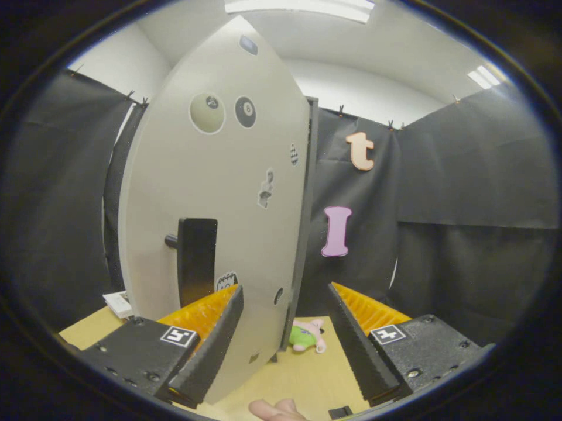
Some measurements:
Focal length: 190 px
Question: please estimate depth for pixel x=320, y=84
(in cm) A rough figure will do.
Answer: 120 cm

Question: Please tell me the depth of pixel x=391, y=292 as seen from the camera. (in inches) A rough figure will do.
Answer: 40 in

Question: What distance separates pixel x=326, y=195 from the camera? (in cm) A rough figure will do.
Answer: 107 cm

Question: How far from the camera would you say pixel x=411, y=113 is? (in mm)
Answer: 1197 mm

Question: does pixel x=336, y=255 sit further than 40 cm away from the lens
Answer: yes

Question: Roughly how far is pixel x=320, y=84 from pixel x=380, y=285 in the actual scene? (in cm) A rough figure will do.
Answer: 177 cm

